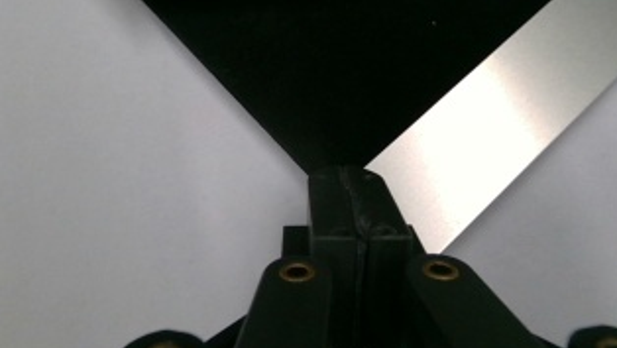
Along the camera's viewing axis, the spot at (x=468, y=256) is 11.1 cm out.
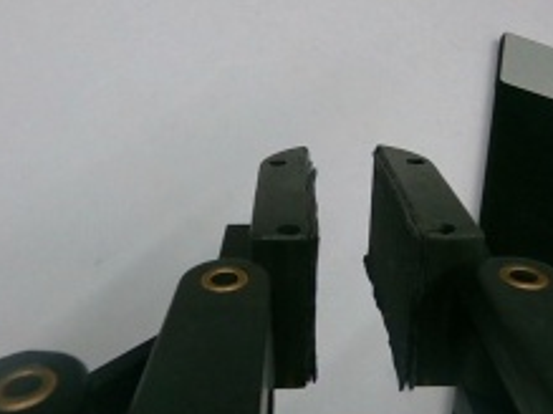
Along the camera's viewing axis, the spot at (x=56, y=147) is 17.5 cm out.
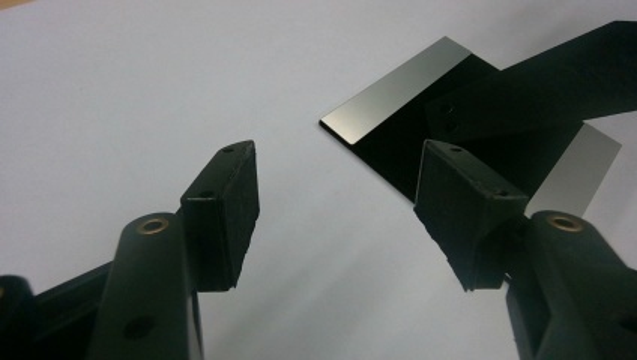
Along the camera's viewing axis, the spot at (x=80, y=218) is 16.5 cm out.
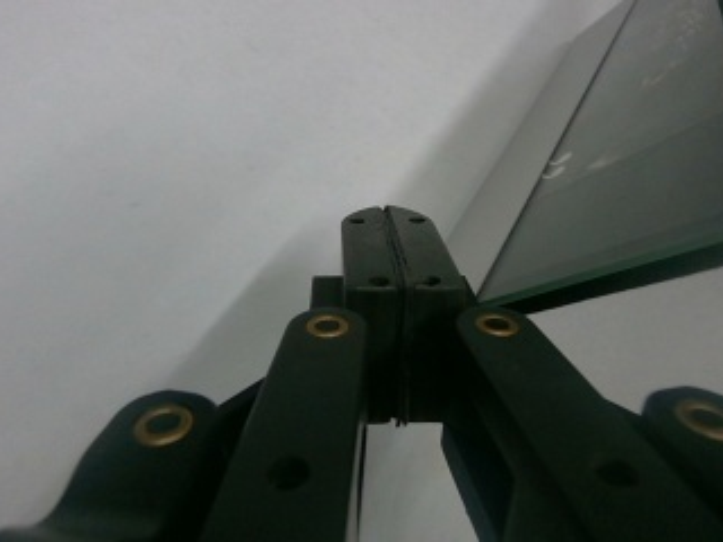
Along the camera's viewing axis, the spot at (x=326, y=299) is 9.0 cm out.
